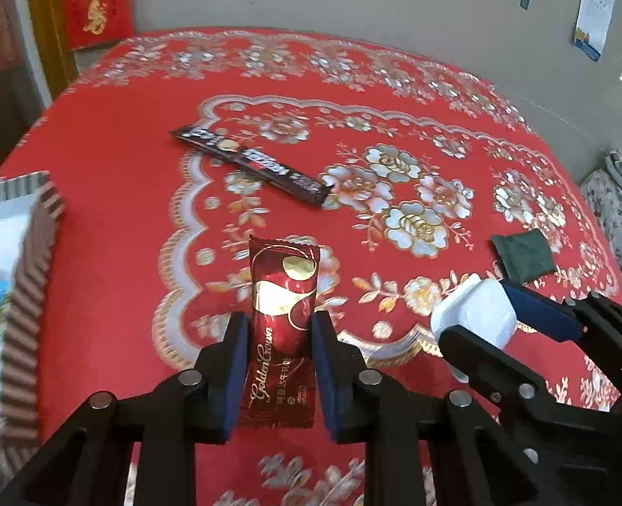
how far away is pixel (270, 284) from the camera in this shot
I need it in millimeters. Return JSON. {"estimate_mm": 127}
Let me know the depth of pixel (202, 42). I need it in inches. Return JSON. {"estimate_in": 15.4}
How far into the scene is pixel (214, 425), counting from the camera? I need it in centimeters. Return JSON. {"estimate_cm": 6.5}
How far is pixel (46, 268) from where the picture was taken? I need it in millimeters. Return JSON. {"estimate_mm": 143}
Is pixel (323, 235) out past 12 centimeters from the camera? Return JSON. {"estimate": true}
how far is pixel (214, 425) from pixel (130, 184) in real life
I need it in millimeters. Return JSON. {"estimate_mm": 205}
